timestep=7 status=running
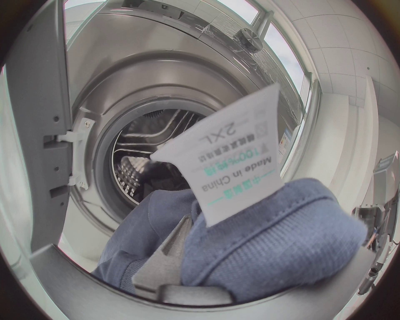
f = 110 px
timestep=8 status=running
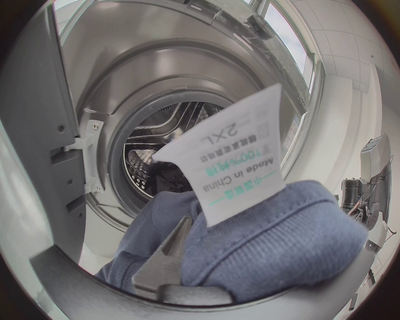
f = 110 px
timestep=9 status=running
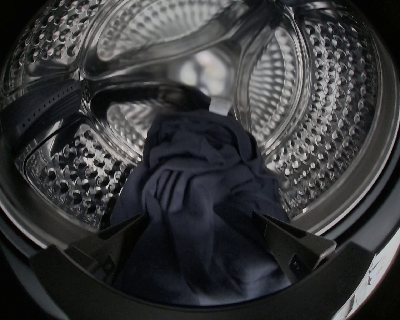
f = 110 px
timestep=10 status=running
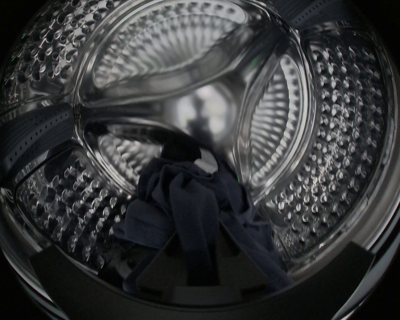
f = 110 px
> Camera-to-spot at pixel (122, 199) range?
8.1 inches.
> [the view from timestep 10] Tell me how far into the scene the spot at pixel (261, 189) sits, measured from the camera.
9.5 inches.
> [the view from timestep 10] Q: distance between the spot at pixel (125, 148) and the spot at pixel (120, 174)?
2.6 inches.
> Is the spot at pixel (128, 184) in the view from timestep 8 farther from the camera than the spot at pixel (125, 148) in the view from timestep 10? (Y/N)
Y.
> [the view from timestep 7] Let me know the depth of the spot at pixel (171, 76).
5.5 inches.
